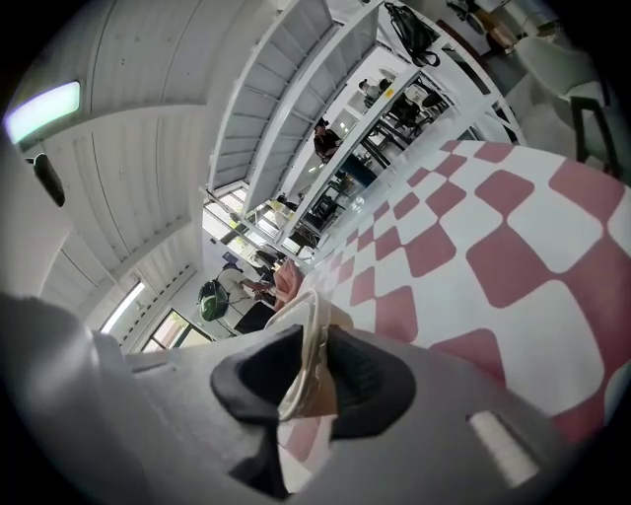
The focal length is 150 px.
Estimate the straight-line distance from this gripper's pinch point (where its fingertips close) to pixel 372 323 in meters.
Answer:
0.15

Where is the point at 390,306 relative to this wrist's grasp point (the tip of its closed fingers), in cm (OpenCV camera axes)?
(11.8, 2.9, 9.4)

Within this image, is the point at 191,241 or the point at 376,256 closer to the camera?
the point at 376,256

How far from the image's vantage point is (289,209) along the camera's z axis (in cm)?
130.6

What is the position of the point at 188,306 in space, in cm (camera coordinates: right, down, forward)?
(-317.4, 136.9, 290.1)

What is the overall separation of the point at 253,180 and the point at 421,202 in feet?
3.88

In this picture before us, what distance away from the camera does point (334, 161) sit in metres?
0.86

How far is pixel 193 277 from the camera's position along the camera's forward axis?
3.36 meters

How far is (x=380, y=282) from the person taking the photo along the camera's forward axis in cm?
25.6

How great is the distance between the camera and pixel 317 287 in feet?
1.71

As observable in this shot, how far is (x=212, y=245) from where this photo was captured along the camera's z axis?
13.779 feet

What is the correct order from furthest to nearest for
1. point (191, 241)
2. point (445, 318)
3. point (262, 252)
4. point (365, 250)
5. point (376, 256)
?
point (262, 252)
point (191, 241)
point (365, 250)
point (376, 256)
point (445, 318)

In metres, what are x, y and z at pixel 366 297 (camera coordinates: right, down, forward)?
(0.093, 0.086, 0.264)

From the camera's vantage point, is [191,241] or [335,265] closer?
[335,265]

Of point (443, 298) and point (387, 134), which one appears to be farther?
point (387, 134)

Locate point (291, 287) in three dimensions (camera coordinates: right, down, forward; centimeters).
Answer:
(-36.9, 53.3, 213.0)

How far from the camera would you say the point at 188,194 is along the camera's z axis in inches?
79.07

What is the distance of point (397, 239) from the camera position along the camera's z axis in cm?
28.4

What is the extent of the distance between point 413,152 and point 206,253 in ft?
16.98

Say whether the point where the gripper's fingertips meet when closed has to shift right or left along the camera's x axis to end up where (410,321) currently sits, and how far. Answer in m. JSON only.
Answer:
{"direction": "right", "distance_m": 0.124}

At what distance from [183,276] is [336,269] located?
177.49 inches

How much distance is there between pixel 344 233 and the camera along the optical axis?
44.68 inches

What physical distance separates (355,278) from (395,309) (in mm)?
154

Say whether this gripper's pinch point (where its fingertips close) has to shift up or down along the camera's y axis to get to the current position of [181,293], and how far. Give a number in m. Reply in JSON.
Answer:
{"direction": "down", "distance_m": 1.028}

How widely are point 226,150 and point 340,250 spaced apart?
136.6cm

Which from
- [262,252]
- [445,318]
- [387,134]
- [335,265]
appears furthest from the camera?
[262,252]

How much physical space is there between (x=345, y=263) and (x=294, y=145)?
1.40 meters
